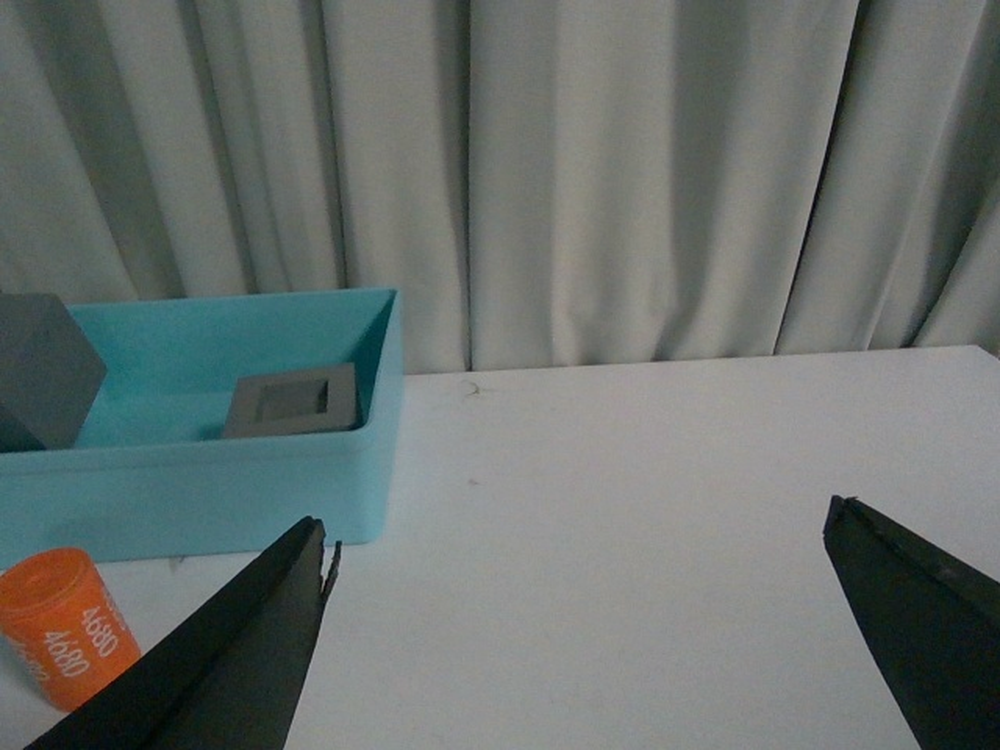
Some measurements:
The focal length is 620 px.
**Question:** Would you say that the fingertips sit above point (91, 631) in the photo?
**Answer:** yes

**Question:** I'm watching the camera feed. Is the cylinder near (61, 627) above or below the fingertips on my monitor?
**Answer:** below

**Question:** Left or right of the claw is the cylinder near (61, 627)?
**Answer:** left

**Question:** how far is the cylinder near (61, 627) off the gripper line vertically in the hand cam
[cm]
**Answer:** down 19.4

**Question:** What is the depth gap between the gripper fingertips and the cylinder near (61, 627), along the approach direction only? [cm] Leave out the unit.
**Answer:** 13.1

